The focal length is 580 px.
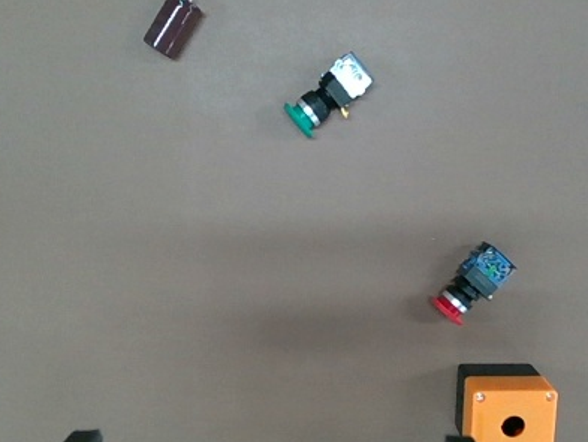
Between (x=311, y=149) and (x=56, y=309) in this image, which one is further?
(x=56, y=309)

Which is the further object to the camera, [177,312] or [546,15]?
[177,312]

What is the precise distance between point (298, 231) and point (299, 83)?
139mm

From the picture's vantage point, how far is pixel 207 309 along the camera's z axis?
57.8cm

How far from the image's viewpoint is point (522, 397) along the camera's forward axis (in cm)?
51.5

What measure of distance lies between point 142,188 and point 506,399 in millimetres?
393

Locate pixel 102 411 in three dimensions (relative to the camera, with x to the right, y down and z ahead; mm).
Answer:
(-199, 198, 602)

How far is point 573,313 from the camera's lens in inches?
22.04

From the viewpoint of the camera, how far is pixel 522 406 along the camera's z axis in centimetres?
51.6

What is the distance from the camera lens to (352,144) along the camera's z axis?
0.544 metres

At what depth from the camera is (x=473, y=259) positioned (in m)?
0.538

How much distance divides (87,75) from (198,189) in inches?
5.72

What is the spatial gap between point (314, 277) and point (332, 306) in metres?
0.034

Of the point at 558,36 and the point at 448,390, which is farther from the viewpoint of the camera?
the point at 448,390

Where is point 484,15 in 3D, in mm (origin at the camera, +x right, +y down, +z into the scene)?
(171, -185, 518)

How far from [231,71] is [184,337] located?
264 millimetres

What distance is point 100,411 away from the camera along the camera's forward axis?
60.2cm

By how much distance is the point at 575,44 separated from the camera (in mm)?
518

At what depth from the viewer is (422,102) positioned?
534 millimetres

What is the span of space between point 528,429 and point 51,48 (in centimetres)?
56.3

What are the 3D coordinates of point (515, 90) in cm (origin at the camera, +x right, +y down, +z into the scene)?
(20.4, -12.0, 52.8)
